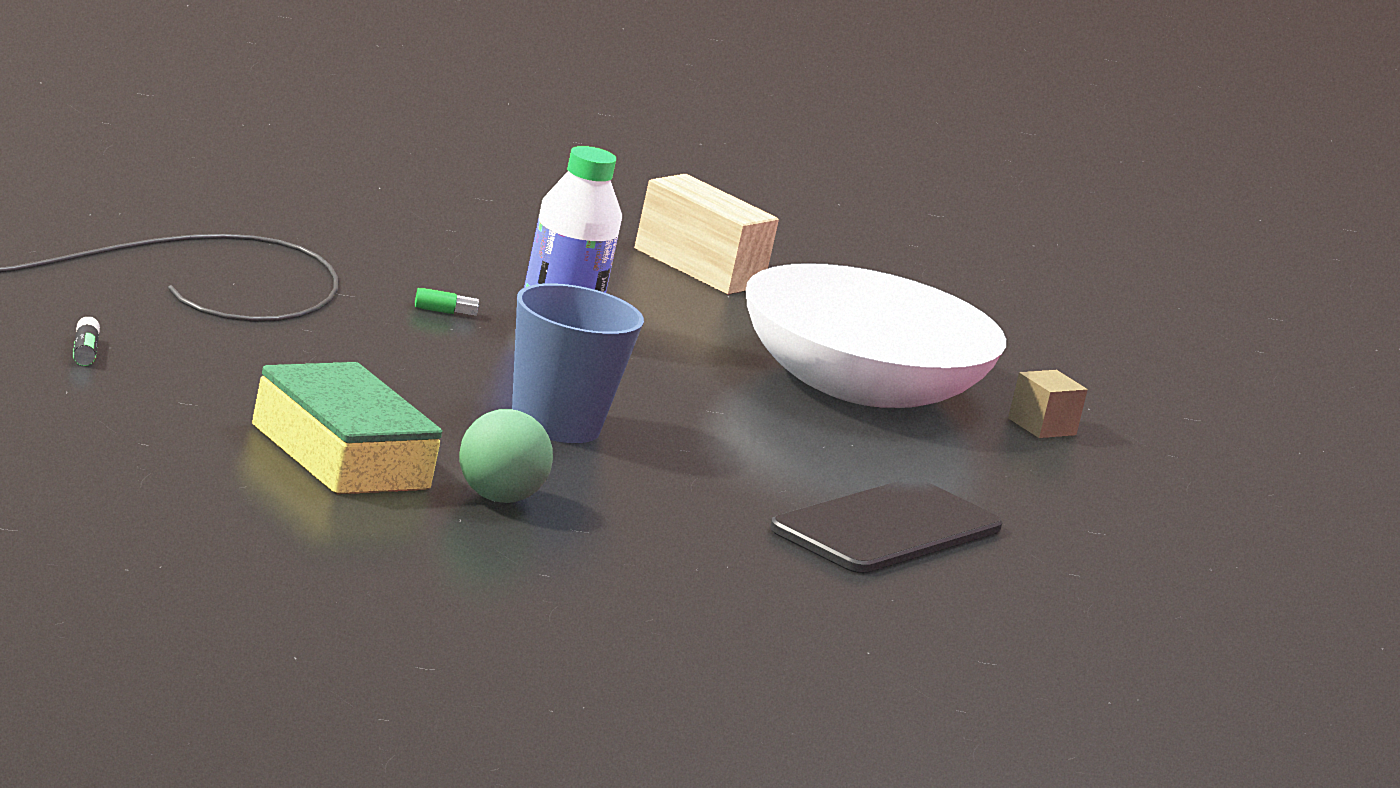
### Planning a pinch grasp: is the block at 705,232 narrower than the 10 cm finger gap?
Yep.

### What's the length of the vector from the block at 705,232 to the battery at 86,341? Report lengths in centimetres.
54

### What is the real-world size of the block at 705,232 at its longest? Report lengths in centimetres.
10

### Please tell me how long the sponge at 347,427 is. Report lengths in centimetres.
13

